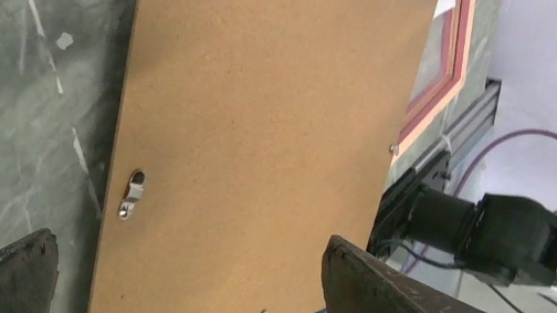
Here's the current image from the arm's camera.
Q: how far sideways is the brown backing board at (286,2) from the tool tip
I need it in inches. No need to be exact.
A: The left/right displacement of the brown backing board at (286,2) relative to the tool tip is 2 inches to the right.
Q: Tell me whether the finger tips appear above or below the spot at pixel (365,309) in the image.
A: In the image, the finger tips are above the spot at pixel (365,309).
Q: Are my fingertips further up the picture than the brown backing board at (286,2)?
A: No.
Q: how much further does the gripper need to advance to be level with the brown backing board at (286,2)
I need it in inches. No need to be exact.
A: Measured along the approach axis, the fingertips are short of the brown backing board at (286,2) by 6 inches.
